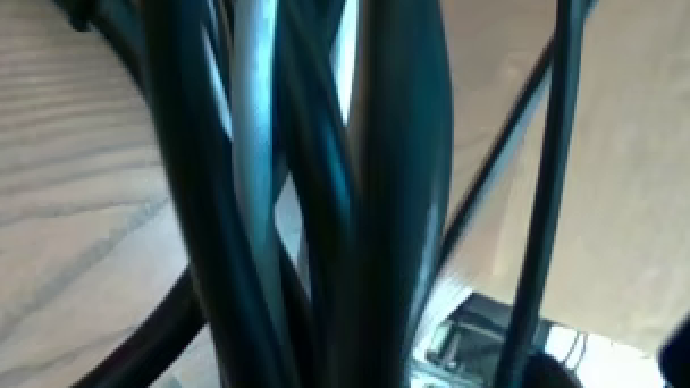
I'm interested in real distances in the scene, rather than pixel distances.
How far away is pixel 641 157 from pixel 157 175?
0.652m

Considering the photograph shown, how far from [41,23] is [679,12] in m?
0.708

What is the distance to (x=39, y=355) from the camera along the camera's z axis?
0.934ft

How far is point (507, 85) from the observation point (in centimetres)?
73.1

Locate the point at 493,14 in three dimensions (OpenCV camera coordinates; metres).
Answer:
(0.126, -0.152, 0.624)

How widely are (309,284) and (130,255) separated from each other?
25.8 centimetres

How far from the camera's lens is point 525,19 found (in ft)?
2.335

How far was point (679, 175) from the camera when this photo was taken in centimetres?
80.8

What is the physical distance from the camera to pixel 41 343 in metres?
0.284

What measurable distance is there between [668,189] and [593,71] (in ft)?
0.505

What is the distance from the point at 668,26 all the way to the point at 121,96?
0.669 m

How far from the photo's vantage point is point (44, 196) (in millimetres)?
260

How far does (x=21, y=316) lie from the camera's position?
0.269 meters

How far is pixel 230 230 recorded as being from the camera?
6.4cm

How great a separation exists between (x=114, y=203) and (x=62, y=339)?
0.058 meters

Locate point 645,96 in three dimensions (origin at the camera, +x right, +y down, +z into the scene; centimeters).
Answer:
(32.5, -10.6, 80.1)

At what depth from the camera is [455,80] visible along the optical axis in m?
0.592

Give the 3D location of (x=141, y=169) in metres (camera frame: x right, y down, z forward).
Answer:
(-0.083, -0.010, 0.301)
